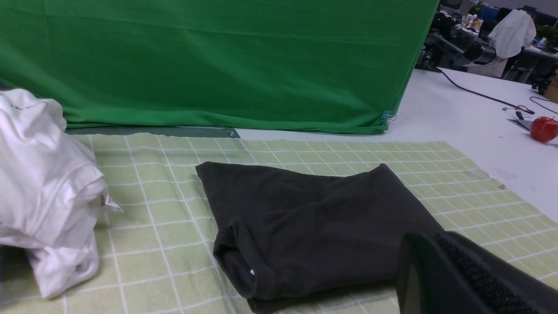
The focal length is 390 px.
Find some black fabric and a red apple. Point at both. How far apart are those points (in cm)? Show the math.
Black fabric: pixel (312, 228), depth: about 46.3 cm
Red apple: pixel (545, 124), depth: about 123.8 cm
Gap across the image: about 81.5 cm
Depth gap = 123.8 - 46.3 = 77.5 cm
Straight-line distance = sqrt(gap across the image^2 + depth gap^2) = sqrt(81.5^2 + 77.5^2) = 112.5 cm
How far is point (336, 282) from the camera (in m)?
0.416
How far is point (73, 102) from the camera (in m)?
0.581
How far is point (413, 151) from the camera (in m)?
0.882
